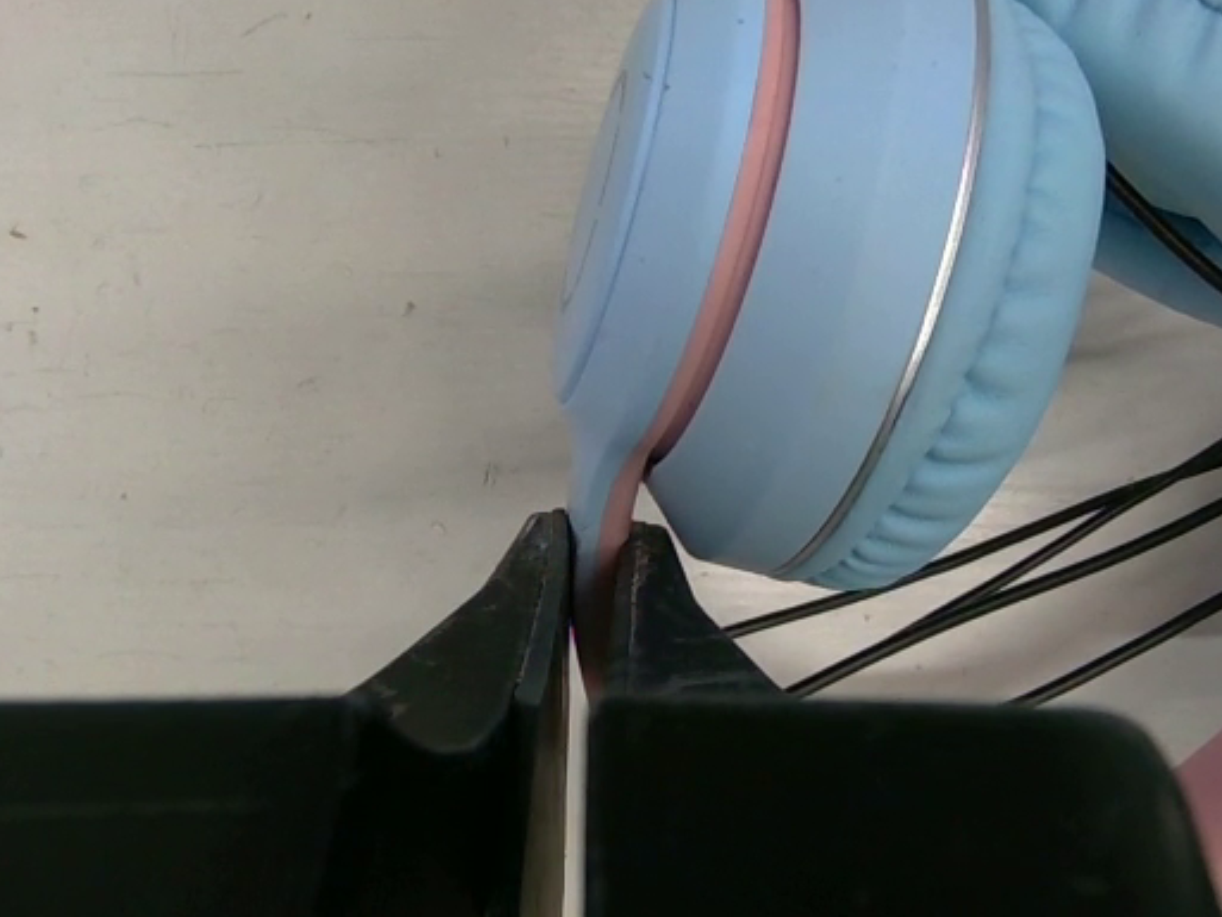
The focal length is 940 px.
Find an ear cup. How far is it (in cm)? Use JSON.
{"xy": [994, 363], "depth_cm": 10.3}
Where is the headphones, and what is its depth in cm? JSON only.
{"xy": [844, 227], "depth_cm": 9.6}
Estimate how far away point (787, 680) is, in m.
0.249
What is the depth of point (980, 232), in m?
0.096
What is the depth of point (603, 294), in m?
0.110
